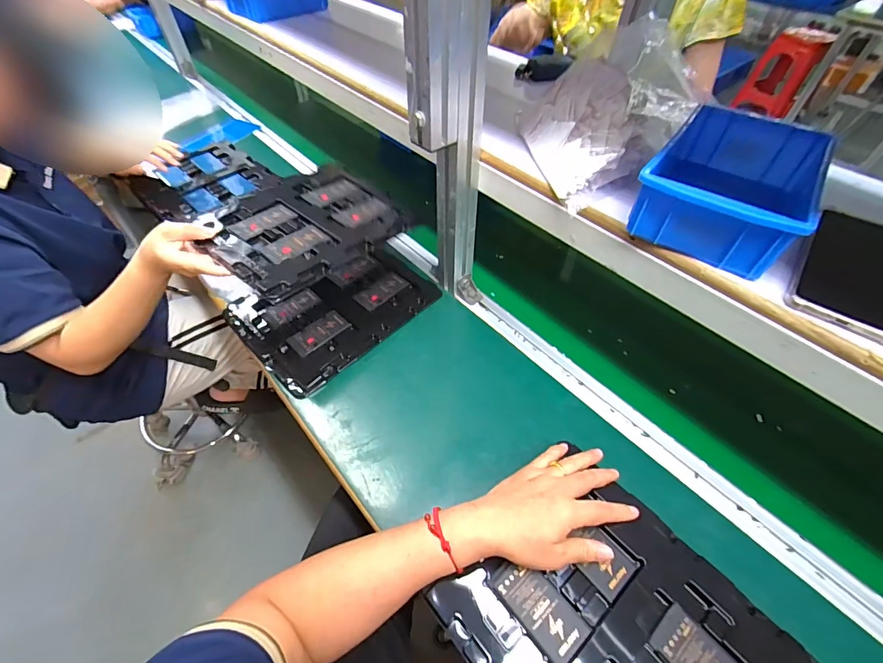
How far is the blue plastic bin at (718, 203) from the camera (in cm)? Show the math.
Opposite edges: (638, 173), (819, 219)
Physical span ~ 18.3 cm
Span in pixels = sqrt((819 - 638)**2 + (219 - 173)**2) = 187 px
Focal length ~ 400 px
Distance from the camera = focal length * physical span / span in pixels = 400 * 18.3 / 187 = 39.1 cm
